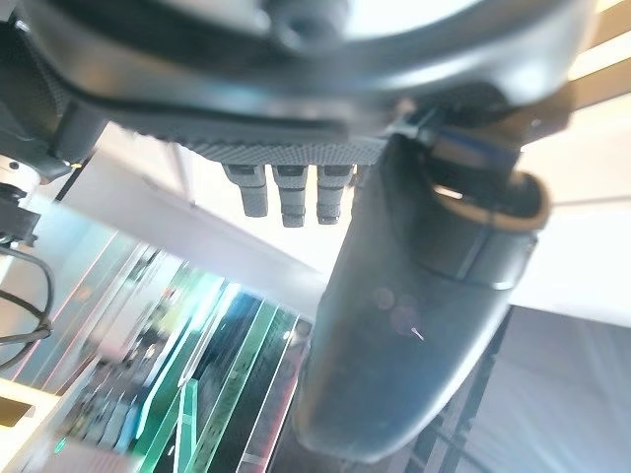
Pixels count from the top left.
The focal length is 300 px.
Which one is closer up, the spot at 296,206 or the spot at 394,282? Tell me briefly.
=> It looks like the spot at 394,282 is nearer.
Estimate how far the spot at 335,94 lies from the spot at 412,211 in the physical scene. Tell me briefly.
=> About 24 millimetres apart.
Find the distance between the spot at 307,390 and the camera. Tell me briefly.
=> I'd say 77 millimetres.
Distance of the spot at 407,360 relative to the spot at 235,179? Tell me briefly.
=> ~98 millimetres
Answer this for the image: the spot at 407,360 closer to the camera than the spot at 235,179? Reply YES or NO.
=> YES
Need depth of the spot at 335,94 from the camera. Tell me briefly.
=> 52 millimetres, roughly.
